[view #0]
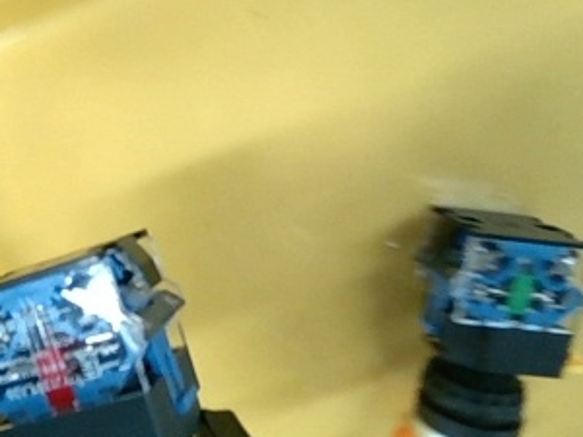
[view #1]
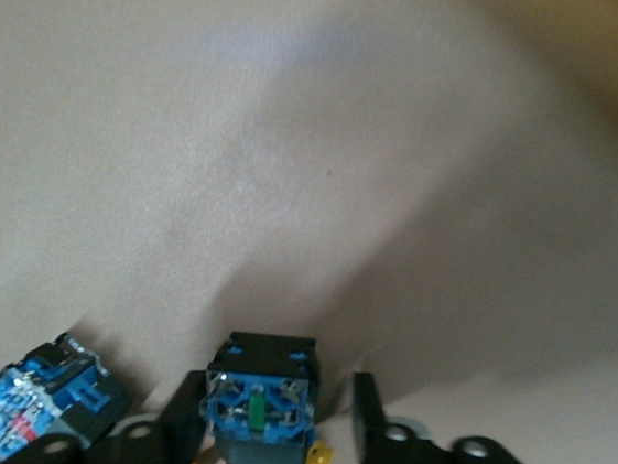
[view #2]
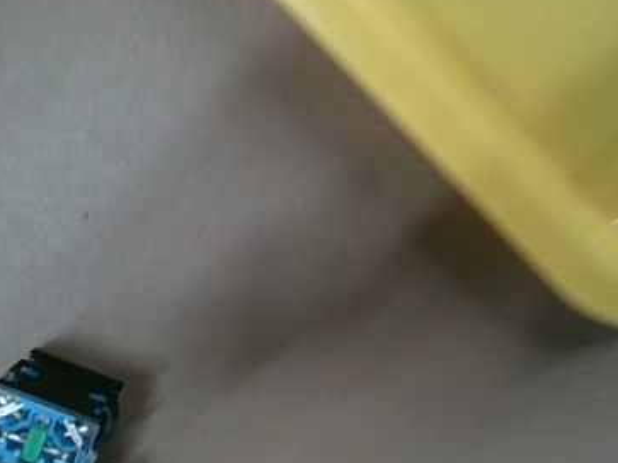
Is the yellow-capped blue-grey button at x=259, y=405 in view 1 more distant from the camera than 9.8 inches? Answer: no
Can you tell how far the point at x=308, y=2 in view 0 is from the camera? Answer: 7.9 inches
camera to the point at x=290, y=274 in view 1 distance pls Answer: 6.0 inches
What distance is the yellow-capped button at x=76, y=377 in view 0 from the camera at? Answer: 4.9 inches
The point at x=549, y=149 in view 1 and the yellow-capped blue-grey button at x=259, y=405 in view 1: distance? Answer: 4.7 inches
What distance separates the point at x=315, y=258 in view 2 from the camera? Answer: 8.0 inches
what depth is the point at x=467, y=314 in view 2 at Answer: 8.2 inches
